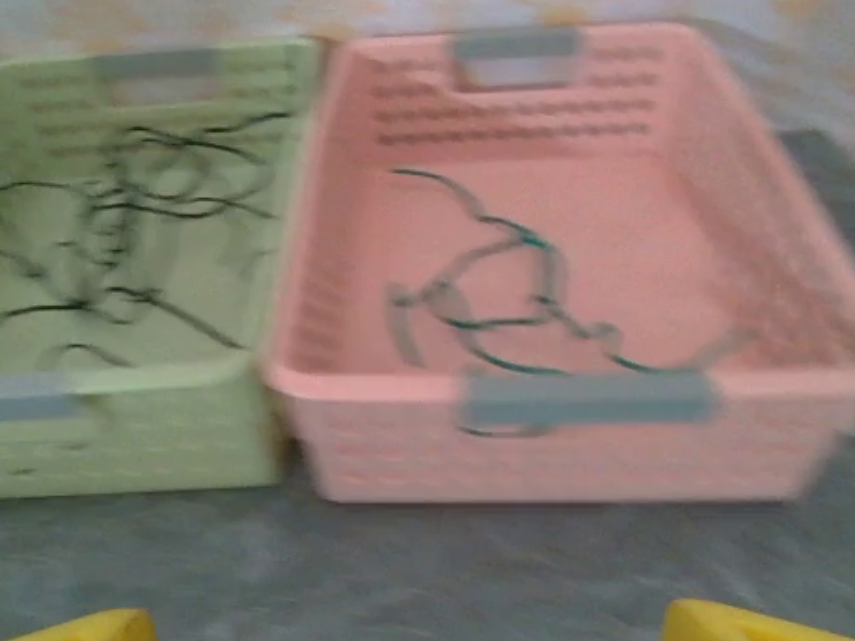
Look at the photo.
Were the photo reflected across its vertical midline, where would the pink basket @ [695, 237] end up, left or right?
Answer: Left.
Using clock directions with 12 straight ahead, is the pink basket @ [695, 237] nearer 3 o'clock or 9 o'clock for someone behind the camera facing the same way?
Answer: 3 o'clock.
